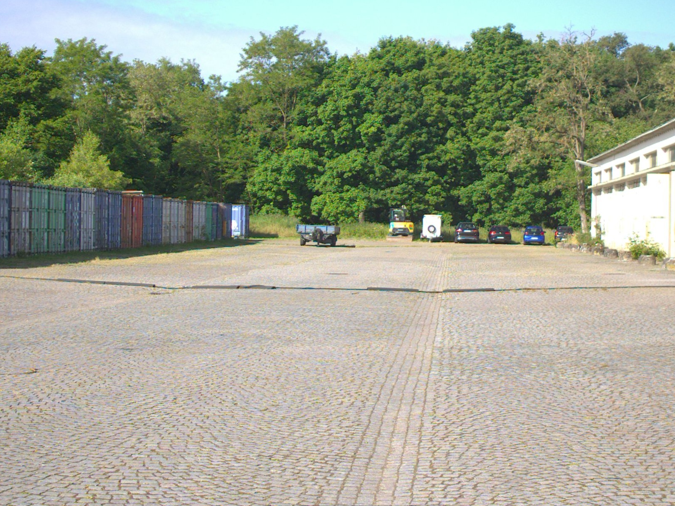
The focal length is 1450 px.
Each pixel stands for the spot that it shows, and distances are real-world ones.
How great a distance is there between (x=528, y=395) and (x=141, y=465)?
488 cm

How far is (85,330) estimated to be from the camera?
19.3 metres

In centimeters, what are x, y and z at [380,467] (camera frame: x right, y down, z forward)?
(28, 136, 928)

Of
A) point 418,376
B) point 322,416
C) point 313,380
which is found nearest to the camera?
point 322,416

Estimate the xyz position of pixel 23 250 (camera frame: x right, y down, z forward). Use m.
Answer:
(-10.28, -0.07, 47.48)

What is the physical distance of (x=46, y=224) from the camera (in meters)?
50.3

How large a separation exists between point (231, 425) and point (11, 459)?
2.33m

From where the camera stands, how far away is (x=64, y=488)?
787 centimetres

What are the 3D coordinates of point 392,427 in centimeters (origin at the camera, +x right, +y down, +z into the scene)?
(42, 132, 1104)

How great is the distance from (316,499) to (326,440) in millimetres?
2132

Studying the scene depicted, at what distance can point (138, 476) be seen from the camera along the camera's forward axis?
27.6ft

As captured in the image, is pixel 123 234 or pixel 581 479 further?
pixel 123 234

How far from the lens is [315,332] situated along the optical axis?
1974 centimetres

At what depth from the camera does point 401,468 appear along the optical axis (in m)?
9.23

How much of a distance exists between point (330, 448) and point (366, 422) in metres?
1.23

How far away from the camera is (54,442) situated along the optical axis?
9407mm

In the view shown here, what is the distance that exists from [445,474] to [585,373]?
238 inches

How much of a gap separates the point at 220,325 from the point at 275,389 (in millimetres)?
7621

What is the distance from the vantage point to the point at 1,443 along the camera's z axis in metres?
9.34

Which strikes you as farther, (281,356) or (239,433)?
(281,356)

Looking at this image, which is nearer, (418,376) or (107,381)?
(107,381)

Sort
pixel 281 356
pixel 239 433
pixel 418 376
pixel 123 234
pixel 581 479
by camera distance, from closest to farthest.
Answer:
pixel 581 479
pixel 239 433
pixel 418 376
pixel 281 356
pixel 123 234

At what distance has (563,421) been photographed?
36.8 feet
